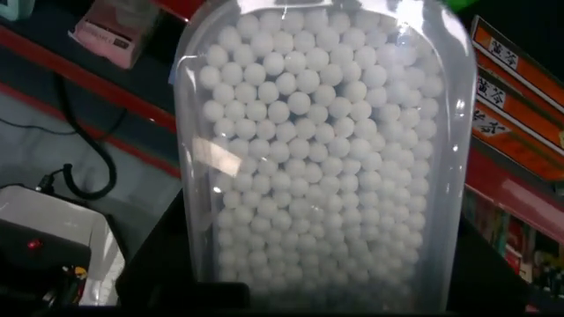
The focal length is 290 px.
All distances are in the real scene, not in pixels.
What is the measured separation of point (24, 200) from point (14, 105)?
17.04 inches

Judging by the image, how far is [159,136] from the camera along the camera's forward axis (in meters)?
0.973

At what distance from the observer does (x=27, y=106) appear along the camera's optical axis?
0.973 meters

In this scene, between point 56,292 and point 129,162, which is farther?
point 129,162

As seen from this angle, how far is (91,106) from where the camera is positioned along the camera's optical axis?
92.6 cm

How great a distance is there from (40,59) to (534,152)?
827 millimetres

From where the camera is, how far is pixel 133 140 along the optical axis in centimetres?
95.0

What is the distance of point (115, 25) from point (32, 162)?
26.47 inches

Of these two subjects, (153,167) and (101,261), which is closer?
(101,261)

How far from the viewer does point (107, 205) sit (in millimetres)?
980

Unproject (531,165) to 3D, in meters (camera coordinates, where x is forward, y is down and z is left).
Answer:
(0.305, 0.008, -0.270)

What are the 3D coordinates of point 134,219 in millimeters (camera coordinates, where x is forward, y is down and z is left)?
(999, 213, 499)

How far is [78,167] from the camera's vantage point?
0.982 m

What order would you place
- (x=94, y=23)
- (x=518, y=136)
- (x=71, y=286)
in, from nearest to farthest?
1. (x=518, y=136)
2. (x=94, y=23)
3. (x=71, y=286)

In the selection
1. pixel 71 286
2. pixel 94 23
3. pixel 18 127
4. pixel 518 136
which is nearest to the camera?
pixel 518 136

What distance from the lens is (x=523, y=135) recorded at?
277mm

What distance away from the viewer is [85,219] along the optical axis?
774 millimetres

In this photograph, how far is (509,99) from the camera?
269 millimetres

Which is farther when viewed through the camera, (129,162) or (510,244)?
(129,162)

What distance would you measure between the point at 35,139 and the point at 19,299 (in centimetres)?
51.6

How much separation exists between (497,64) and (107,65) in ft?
2.190

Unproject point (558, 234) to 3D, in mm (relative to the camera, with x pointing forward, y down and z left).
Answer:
(349, 93, -339)

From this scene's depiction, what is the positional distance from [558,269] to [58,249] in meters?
1.374
